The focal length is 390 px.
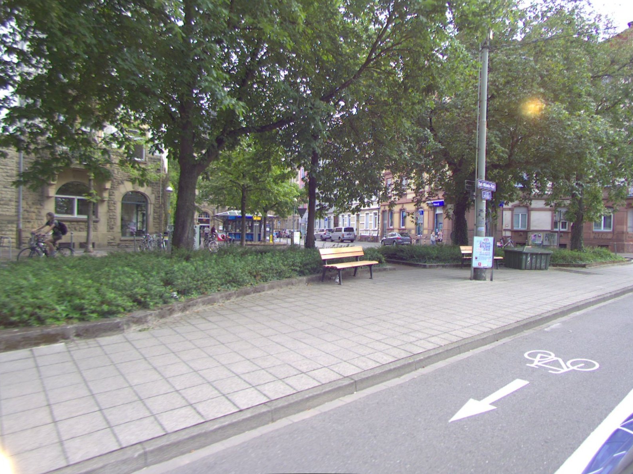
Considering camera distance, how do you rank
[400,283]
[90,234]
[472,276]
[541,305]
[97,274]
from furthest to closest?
[90,234], [472,276], [400,283], [541,305], [97,274]

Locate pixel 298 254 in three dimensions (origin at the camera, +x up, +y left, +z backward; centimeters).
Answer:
(-42, 46, -980)

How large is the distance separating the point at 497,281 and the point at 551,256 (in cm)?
815

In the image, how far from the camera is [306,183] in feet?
52.1

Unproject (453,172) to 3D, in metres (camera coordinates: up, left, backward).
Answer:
(3.02, -6.67, -19.04)

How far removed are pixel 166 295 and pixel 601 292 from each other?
1026 cm

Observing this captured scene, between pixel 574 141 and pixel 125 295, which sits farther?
pixel 574 141

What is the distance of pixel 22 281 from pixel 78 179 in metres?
20.2

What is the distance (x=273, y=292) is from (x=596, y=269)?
14422 mm

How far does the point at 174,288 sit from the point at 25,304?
6.92 ft

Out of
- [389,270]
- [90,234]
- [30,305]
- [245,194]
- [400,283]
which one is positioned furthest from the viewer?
[245,194]

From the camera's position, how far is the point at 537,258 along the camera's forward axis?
50.8ft

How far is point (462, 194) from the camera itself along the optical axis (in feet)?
58.2

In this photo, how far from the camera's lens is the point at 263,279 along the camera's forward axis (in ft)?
27.8

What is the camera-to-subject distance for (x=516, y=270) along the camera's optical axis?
14.1 metres

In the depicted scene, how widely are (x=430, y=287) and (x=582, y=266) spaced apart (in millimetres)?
11127

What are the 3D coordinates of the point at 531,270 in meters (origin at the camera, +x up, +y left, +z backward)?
(-1.18, -7.81, -14.31)

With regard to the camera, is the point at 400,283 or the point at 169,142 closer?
the point at 400,283

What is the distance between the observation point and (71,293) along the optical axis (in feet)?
16.5

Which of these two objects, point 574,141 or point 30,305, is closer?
point 30,305

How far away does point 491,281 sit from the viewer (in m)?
11.0

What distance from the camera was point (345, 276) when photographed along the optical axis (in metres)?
10.8

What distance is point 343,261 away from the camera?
11531mm
